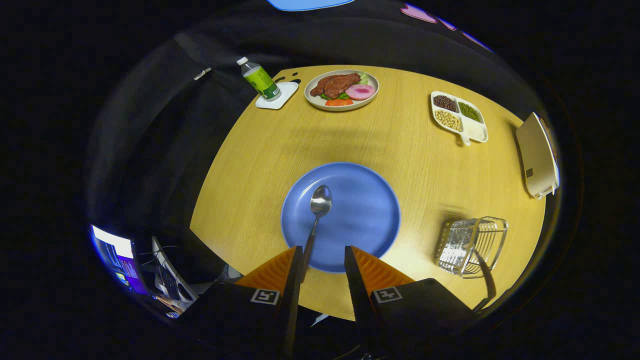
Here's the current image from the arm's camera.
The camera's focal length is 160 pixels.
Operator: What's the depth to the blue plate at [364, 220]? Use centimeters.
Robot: 26.9
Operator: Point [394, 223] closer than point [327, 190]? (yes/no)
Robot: yes
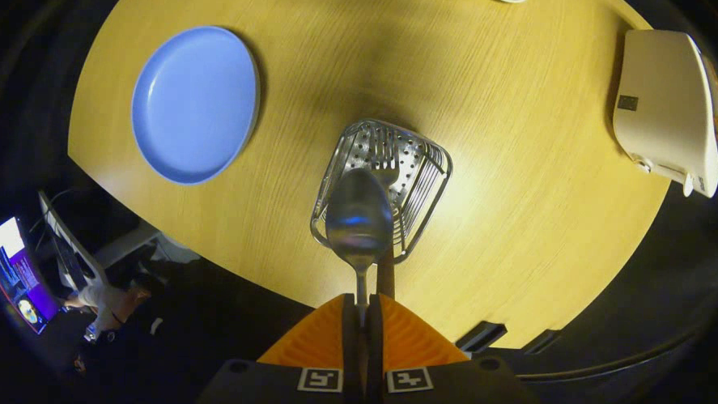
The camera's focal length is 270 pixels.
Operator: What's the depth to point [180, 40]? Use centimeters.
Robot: 21.0
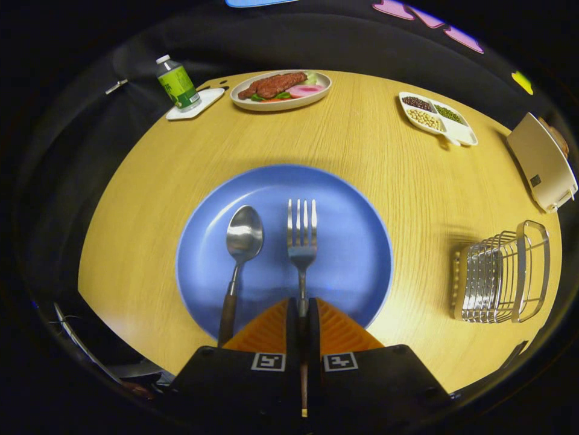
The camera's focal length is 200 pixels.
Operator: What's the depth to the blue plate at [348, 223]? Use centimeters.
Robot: 18.8
